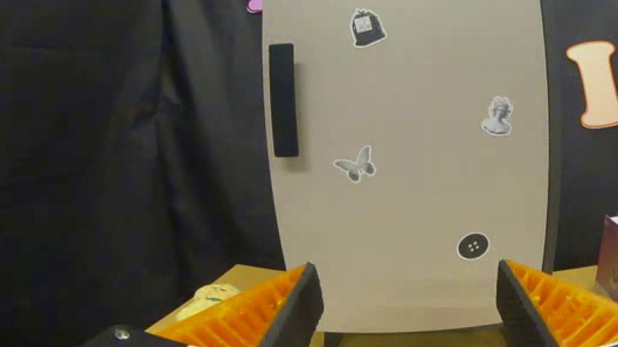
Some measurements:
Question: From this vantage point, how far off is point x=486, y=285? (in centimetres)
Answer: approximately 43.0 cm

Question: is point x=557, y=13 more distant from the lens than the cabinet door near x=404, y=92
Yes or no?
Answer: yes

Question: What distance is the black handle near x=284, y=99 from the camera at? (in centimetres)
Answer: approximately 40.9 cm

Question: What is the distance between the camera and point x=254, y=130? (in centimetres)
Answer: approximately 119.0 cm

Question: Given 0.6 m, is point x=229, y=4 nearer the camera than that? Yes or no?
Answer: no

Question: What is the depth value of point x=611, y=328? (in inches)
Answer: approximately 3.0 in

